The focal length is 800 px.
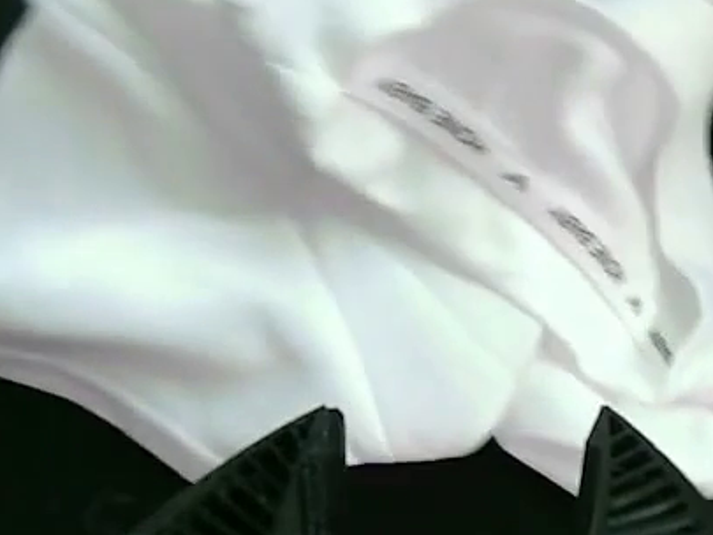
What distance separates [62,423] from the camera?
0.712 feet

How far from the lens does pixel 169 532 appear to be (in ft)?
0.321

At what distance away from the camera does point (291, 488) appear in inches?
4.34

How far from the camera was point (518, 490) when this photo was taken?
0.214m

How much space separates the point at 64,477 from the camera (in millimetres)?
216

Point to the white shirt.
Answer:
[344, 210]

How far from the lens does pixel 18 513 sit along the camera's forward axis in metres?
0.215
